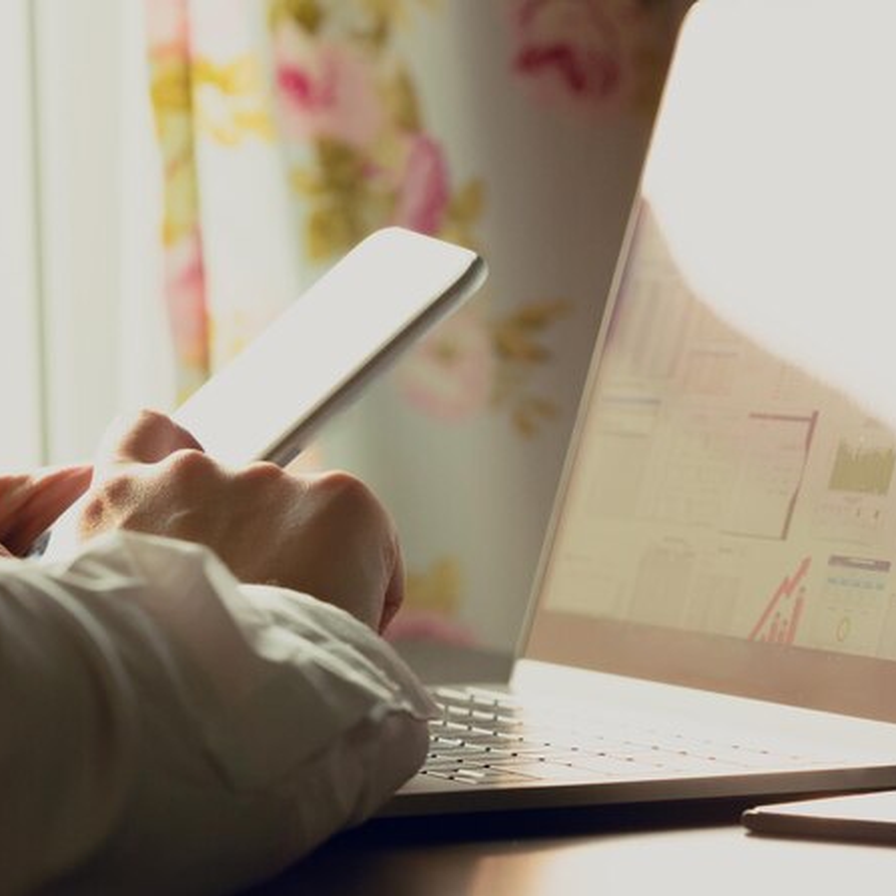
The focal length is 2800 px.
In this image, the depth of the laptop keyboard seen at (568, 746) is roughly 99 cm.
